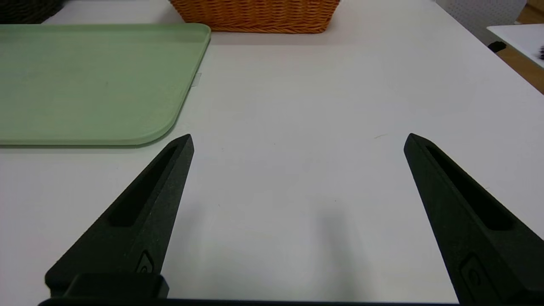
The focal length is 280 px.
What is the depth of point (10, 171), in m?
0.234
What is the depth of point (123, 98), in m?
0.305
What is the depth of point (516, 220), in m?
0.080
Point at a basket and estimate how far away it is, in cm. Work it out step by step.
Pixel: (263, 16)
Opposite edges: (182, 16), (331, 16)
Size in the image = 331 - 182 = 149 px
Actual size ≈ 22.6 cm
Depth = focal length × actual size / size in the image = 280 × 22.6 / 149 = 42.5 cm
